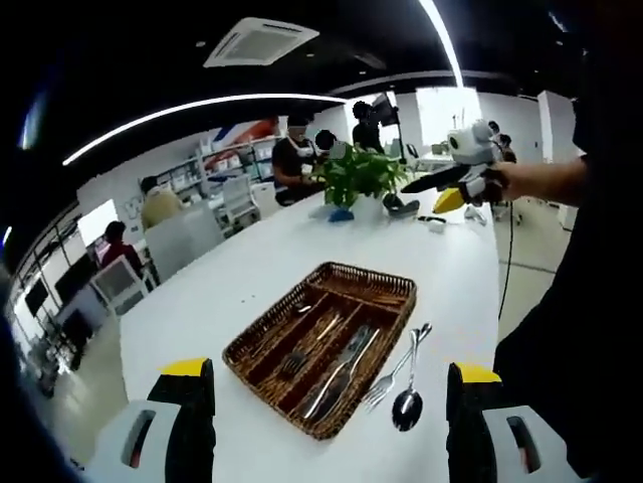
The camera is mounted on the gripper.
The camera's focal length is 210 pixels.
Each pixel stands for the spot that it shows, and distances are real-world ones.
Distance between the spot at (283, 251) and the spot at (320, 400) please Somewhere around 22.9 inches.
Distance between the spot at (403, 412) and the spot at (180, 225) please Somewhere around 50.2 inches.
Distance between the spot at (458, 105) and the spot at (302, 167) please Somewhere around 180.8 inches.
